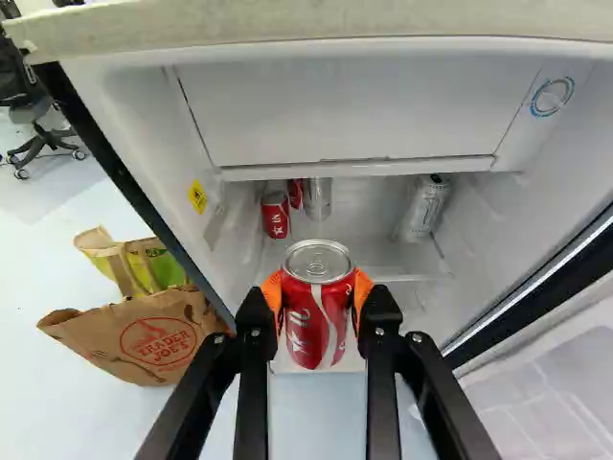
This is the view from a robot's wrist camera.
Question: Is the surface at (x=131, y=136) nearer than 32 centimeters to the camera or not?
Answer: Yes.

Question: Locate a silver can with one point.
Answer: (x=423, y=205)

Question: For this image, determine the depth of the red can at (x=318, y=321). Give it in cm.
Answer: 15.9 centimeters.

